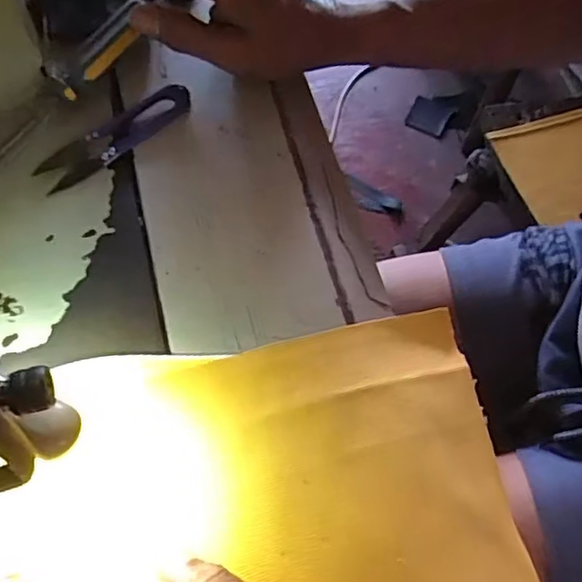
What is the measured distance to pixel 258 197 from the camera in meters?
0.353

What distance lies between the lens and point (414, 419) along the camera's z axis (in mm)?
294

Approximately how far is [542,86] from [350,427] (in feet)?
2.282

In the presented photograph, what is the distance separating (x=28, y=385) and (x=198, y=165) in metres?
0.216

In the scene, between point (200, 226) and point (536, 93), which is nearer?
point (200, 226)

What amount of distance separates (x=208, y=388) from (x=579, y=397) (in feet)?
0.987

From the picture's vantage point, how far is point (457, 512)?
28.4cm

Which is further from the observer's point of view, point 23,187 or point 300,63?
point 300,63

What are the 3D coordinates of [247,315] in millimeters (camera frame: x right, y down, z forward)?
(-22, 13, 317)

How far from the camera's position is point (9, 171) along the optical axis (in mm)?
350

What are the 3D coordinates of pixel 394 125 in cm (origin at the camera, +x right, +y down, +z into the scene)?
(23.5, -37.5, 137.0)

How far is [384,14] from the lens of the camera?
38.9 cm

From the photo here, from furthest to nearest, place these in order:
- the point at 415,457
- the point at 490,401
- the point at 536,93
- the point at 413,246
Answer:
the point at 413,246 > the point at 536,93 > the point at 490,401 > the point at 415,457

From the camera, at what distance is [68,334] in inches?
12.19

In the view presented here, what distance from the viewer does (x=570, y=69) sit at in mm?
790

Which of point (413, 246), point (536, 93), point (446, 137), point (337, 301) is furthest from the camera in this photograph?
point (446, 137)

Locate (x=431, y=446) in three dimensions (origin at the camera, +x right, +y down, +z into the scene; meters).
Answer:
(0.067, 0.075, 0.291)

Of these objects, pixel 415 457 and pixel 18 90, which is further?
pixel 18 90

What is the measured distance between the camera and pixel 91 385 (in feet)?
0.932

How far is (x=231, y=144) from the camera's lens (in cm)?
36.7

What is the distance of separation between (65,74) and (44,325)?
0.514 feet

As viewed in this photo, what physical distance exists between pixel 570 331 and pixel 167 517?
0.340 metres

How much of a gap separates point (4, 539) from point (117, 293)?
12.6cm
